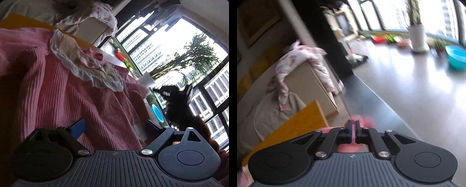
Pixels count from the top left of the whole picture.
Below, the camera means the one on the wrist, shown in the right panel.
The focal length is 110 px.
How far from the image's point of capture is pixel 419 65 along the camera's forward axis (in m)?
1.070

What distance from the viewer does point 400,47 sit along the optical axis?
1.558 m

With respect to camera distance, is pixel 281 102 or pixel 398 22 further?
pixel 398 22

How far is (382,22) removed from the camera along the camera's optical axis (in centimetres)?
197.2

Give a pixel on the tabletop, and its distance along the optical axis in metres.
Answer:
[297,123], 0.300 metres

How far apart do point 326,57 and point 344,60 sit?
0.262 m

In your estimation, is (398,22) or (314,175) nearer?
(314,175)

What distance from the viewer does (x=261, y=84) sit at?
107.9 centimetres

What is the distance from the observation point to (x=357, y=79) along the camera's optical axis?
4.422ft

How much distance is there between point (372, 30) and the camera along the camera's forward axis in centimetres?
245.3

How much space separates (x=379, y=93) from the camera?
1030 mm

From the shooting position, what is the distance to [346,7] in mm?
2539

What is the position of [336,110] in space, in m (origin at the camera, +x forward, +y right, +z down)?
(0.988, -0.156, 0.108)

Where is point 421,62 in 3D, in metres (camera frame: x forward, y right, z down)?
(1.084, 0.858, -0.443)

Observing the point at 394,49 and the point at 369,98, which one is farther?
the point at 394,49

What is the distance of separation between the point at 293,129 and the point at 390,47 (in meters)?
1.968

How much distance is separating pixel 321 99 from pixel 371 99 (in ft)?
1.521

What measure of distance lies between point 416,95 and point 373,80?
53.8 cm
